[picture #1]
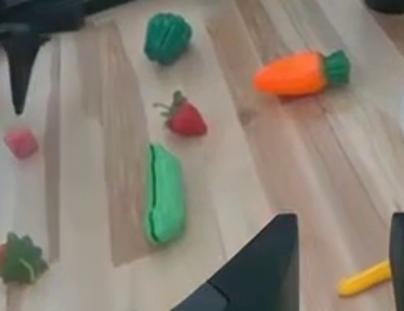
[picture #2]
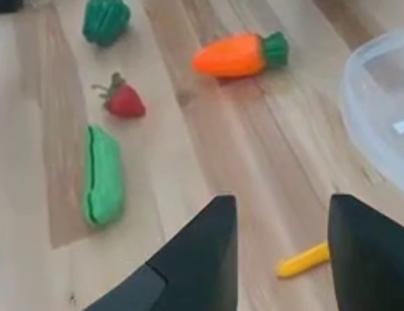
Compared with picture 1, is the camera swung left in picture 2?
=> No
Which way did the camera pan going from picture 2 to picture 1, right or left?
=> Left
